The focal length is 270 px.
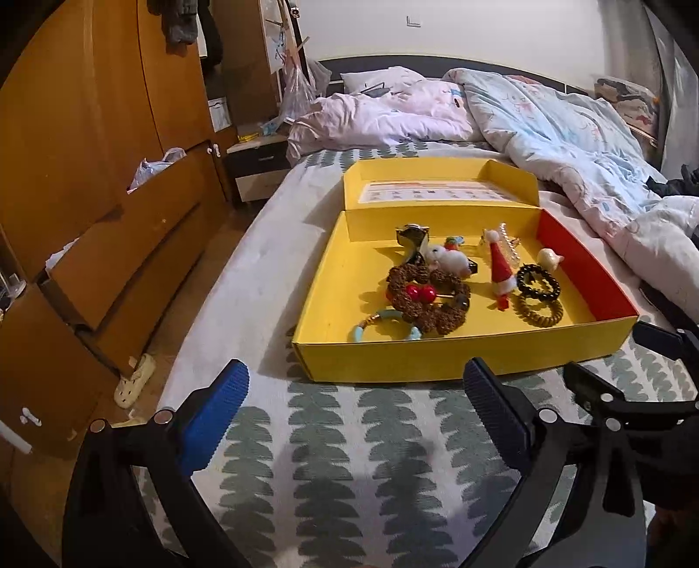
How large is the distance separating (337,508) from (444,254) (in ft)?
0.904

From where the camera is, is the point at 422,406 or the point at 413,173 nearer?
the point at 422,406

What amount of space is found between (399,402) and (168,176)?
1.044 m

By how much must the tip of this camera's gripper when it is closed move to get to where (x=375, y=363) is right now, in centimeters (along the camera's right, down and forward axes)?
(2.0, 2.6, 7.3)

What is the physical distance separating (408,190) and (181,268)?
37.79 inches

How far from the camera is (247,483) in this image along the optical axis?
0.160 meters

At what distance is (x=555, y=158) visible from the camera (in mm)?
472

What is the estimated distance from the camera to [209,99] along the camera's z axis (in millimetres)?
1322

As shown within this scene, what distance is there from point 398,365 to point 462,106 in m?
1.101

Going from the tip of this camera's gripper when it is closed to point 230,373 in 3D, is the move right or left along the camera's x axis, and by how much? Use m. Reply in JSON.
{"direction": "left", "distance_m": 0.047}

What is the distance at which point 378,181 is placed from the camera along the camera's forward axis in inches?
22.05

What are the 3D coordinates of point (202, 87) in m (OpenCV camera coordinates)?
(-0.810, -1.081, 1.015)

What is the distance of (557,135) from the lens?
0.788m

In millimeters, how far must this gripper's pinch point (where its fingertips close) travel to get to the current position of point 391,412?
112

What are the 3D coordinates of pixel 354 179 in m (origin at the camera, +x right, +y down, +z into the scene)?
(0.006, -0.194, 0.473)

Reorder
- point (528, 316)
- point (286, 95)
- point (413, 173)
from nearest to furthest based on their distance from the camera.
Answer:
1. point (528, 316)
2. point (413, 173)
3. point (286, 95)

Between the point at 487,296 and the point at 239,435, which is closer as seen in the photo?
the point at 239,435

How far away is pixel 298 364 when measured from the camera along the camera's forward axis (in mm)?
250

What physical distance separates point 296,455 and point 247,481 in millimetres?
48

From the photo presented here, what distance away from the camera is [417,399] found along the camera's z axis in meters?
0.215

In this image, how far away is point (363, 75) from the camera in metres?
1.073

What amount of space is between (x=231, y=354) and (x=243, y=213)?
1516 mm

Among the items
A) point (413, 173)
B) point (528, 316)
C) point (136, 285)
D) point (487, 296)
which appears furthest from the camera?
point (136, 285)

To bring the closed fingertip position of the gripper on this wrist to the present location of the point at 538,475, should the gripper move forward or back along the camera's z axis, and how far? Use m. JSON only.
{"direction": "back", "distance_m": 0.089}

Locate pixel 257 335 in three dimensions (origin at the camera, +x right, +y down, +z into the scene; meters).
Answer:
(-0.103, 0.056, 0.282)

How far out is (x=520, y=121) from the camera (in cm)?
77.0
